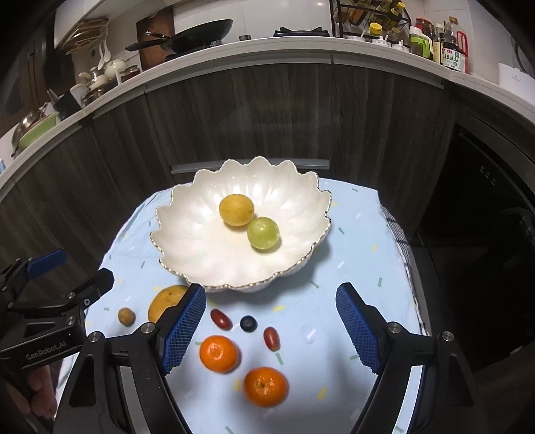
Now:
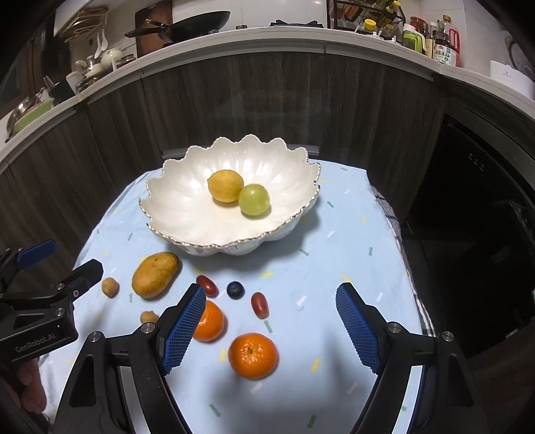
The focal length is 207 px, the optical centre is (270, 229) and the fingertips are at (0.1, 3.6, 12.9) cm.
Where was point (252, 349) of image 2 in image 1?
[264, 383]
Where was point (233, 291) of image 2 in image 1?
[247, 325]
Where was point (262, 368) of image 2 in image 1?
[273, 398]
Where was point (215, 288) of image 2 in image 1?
[229, 321]
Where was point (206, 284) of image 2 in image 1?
[219, 318]
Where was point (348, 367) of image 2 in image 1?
[355, 386]
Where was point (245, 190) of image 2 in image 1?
[255, 224]
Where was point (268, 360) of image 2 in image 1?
[279, 390]
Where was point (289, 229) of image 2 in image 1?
[300, 267]
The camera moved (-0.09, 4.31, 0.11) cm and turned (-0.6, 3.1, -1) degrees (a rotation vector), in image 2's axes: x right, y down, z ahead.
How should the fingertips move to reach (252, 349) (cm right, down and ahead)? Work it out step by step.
Same point in image 1: (264, 383)
Lens distortion: too large to triangulate
Depth by eye ≈ 16.2 cm
Right of the camera ≈ -1.6 cm
Down from the camera ≈ 10.6 cm
Offset = (right, down, depth) − fingertips = (-1.6, 10.6, 16.2) − (0.1, 3.6, 12.9) = (-1.7, 7.0, 3.3) cm
Between the fingers? no
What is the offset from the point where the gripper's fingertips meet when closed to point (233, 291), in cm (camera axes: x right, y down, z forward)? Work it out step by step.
Same point in image 1: (247, 325)
Lens distortion: too large to triangulate
Depth by eye ≈ 23.3 cm
Right of the camera ≈ -4.3 cm
Down from the camera ≈ 7.2 cm
Offset = (right, down, depth) − fingertips = (-4.3, 7.2, 23.3) − (0.1, 3.6, 12.9) = (-4.4, 3.6, 10.4) cm
Between the fingers? no
